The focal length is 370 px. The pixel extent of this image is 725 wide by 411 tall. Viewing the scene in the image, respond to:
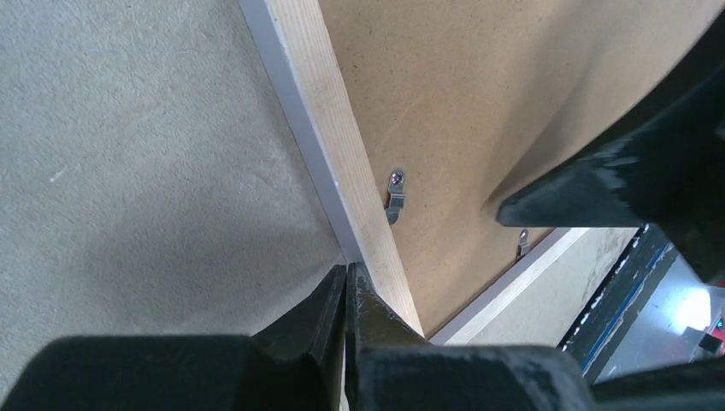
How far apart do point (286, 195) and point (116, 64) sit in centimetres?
6.4

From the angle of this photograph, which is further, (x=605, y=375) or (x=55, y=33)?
(x=605, y=375)

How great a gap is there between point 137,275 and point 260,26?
0.085 metres

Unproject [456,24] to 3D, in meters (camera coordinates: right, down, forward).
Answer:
(0.035, -0.073, 0.144)

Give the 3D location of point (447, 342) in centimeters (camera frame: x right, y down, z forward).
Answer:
(4.2, 6.9, 19.1)

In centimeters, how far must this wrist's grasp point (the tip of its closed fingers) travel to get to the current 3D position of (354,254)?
0.7

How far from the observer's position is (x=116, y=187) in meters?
0.105

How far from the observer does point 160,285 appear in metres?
0.121

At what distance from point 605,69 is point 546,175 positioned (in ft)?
0.340

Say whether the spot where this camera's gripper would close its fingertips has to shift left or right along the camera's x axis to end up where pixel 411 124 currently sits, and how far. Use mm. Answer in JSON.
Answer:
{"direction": "right", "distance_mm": 25}

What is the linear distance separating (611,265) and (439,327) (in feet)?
0.789

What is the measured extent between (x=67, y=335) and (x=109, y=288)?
17mm

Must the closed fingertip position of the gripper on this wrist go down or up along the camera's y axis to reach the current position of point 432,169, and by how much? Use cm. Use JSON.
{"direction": "up", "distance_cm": 4.2}

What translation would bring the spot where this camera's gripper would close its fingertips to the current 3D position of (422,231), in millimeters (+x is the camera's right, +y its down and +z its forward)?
(33, -15, 23)

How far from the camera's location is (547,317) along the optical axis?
299 millimetres

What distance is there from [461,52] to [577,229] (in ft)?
0.532

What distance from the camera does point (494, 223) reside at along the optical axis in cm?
20.0

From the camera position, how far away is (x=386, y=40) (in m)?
0.128

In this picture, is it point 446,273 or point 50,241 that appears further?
point 446,273

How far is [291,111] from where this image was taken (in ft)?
0.393

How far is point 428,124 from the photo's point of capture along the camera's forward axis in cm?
15.0

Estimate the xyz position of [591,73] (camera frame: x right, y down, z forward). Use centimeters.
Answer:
(12.8, -7.8, 20.9)

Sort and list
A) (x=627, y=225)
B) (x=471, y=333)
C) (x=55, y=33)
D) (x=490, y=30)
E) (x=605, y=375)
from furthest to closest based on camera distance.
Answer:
(x=605, y=375)
(x=471, y=333)
(x=627, y=225)
(x=490, y=30)
(x=55, y=33)

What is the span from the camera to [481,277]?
20.7 centimetres

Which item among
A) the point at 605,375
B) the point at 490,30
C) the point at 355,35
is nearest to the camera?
the point at 355,35

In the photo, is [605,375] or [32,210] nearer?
[32,210]

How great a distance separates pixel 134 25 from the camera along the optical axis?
9.6 centimetres
